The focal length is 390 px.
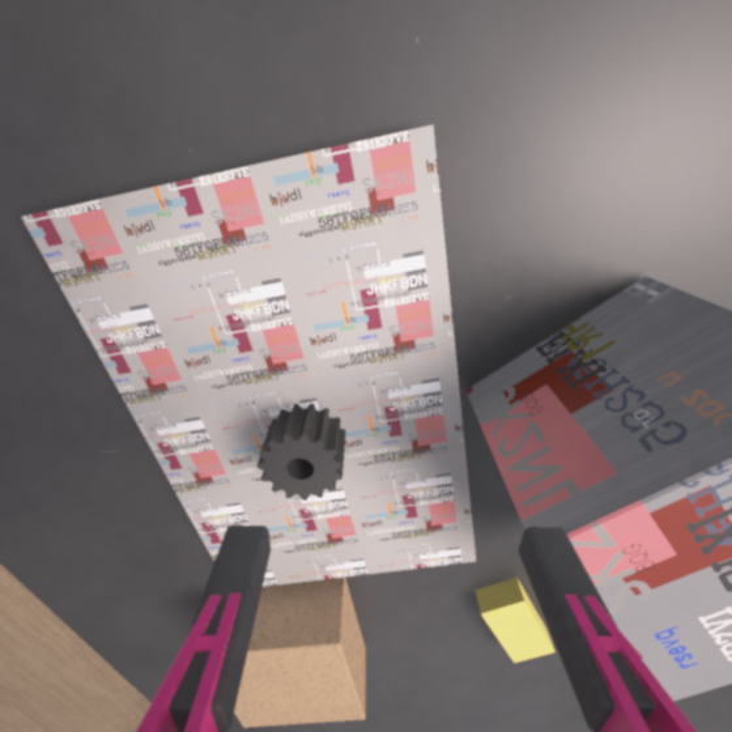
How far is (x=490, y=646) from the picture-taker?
28.4 centimetres

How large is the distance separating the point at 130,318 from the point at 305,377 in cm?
7.4

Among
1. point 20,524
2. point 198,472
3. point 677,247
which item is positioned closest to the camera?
point 677,247

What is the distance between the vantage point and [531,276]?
6.31 inches

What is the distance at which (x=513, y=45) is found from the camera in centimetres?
12.6

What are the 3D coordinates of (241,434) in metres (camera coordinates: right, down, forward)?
(-0.059, 0.033, 0.186)

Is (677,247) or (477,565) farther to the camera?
(477,565)

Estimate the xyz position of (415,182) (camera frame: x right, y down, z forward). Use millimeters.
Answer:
(17, -64, 136)

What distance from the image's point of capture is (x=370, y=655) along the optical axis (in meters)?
0.290

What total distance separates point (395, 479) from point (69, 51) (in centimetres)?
20.7

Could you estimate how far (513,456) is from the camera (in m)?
0.137

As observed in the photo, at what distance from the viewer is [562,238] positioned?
0.503ft

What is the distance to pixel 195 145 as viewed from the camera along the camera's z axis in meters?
0.140

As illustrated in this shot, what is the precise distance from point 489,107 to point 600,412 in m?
0.108

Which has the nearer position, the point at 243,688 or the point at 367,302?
the point at 367,302

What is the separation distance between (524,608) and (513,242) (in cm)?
21.6

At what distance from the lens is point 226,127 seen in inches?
5.39
